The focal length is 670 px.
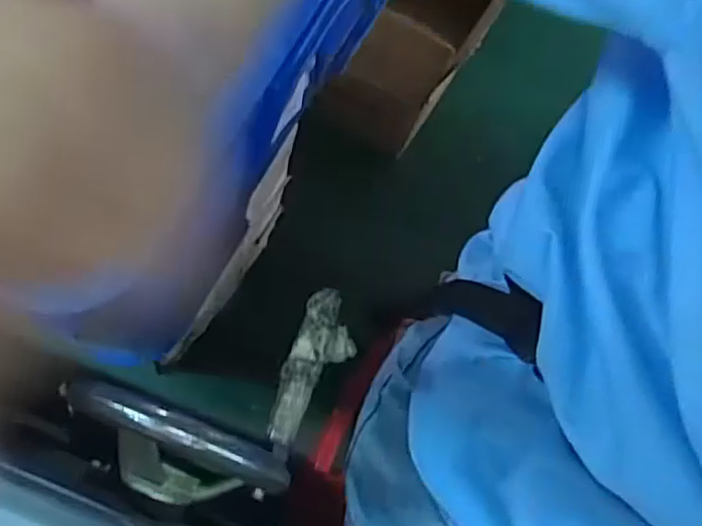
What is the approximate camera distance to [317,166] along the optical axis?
41.43 inches

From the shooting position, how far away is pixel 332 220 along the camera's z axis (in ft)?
3.541

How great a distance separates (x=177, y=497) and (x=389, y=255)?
86.1cm

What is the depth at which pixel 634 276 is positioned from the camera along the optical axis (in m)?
0.282

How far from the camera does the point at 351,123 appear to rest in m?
1.024

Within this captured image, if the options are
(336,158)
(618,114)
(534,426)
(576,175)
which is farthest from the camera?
(336,158)

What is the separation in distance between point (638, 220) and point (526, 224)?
56 millimetres

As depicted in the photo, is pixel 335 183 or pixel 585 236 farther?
pixel 335 183

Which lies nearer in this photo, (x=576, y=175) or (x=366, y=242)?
(x=576, y=175)

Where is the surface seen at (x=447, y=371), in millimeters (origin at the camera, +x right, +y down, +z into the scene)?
(49, 57, 362)

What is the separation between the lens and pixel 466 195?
110.0 centimetres

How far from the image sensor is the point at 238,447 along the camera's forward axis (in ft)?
0.807

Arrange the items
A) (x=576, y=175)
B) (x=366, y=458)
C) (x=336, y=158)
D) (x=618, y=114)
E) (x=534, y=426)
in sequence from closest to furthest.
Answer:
(x=618, y=114)
(x=576, y=175)
(x=534, y=426)
(x=366, y=458)
(x=336, y=158)

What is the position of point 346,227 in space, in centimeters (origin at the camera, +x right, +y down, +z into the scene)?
(-1.0, -5.8, 108.7)

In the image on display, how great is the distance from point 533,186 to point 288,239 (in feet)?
2.483

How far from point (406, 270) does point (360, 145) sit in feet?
0.712

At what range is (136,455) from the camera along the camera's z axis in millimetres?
256

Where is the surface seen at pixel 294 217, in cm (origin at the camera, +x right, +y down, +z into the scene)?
(-9.2, -7.3, 105.6)

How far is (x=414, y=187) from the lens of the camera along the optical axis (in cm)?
109.2

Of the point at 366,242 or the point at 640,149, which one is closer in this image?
the point at 640,149

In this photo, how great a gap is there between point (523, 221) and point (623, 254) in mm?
58

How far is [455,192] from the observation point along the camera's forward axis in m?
1.100

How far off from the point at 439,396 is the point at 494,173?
773mm
